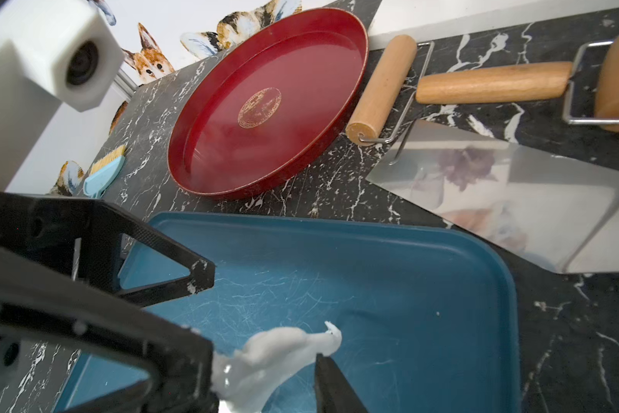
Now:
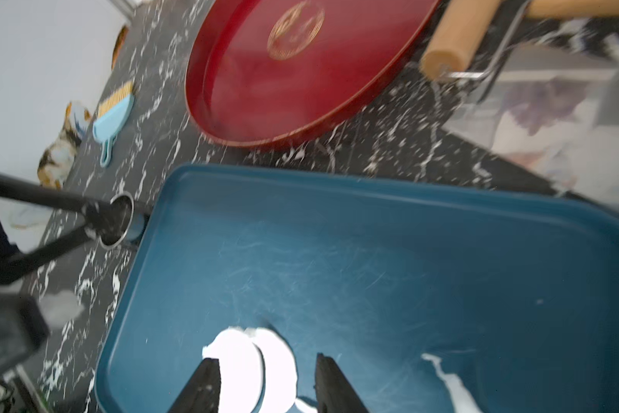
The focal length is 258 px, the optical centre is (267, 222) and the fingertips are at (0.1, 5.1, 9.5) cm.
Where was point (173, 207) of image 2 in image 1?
[148, 250]
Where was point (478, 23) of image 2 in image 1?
[381, 106]
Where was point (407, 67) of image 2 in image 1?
[340, 135]
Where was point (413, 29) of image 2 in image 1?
[339, 108]
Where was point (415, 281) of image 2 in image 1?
[345, 303]
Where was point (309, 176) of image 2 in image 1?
[264, 219]
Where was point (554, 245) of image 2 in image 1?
[445, 266]
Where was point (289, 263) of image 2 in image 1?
[244, 294]
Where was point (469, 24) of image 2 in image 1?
[373, 105]
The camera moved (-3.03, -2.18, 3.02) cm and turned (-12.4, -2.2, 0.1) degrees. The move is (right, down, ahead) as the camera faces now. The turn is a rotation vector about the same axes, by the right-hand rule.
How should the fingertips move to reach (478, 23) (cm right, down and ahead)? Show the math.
In image 1: (381, 106)
Lens distortion: small
Corrected for the turn = (381, 106) rotated by (12.4, 2.2, -0.1) degrees = (410, 27)
Shift in x = 410 - 478 = -68 px
Pixels from centre = 410 - 267 = 143 px
Depth = (focal length * move right - pixels from centre * move ahead) / shift = (258 * (-3.03) - 143 * 3.02) / (-68) = (-781.74 - 431.86) / (-68) = -1213.6 / (-68) = 17.8 cm
Right of the camera ~ 14.6 cm
Down from the camera ~ -12.8 cm
Offset = (right, down, depth) - fingertips = (14.6, -12.8, 17.8) - (0.1, 5.1, 9.5) = (14.5, -17.9, 8.3) cm
If I closed now, would that point be between the fingertips? no
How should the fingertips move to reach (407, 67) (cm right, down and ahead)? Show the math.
In image 1: (340, 135)
Lens distortion: small
Corrected for the turn = (340, 135) rotated by (12.4, 2.2, -0.1) degrees = (359, 65)
Shift in x = 359 - 407 = -48 px
Pixels from centre = 359 - 267 = 92 px
Depth = (focal length * move right - pixels from centre * move ahead) / shift = (258 * (-3.03) - 92 * 3.02) / (-48) = (-781.74 - 277.84) / (-48) = -1059.58 / (-48) = 22.1 cm
Right of the camera ~ 12.0 cm
Down from the camera ~ -12.4 cm
Offset = (right, down, depth) - fingertips = (12.0, -12.4, 22.1) - (0.1, 5.1, 9.5) = (11.9, -17.5, 12.6) cm
If I closed now, would that point be between the fingertips? no
